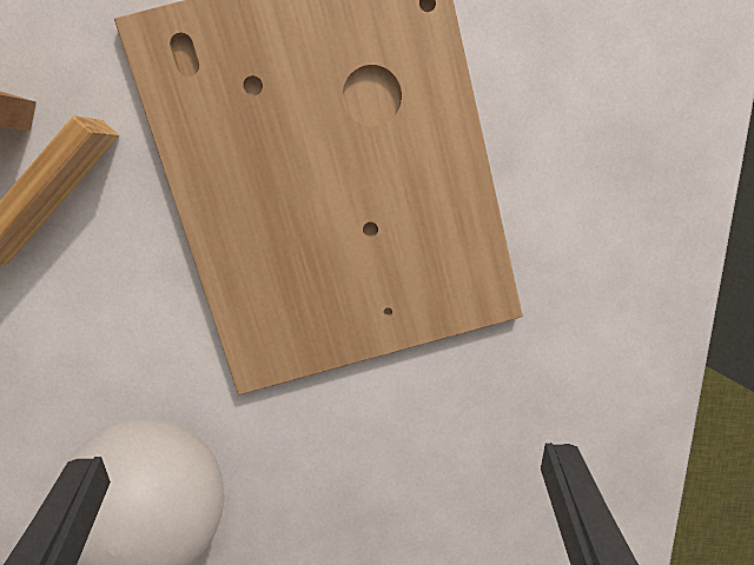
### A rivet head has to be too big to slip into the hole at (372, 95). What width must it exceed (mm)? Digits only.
25

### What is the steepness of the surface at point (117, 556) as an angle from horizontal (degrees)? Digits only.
7

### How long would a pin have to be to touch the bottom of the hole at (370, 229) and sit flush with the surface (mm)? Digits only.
6

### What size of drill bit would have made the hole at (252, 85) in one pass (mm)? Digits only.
8

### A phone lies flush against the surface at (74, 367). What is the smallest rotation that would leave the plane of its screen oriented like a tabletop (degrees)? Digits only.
0

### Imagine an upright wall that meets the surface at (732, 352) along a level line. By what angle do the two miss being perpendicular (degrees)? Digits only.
90

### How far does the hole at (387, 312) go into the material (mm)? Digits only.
4

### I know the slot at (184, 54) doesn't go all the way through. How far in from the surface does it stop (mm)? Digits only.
6

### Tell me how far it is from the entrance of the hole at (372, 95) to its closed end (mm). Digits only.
6

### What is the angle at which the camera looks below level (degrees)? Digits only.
78

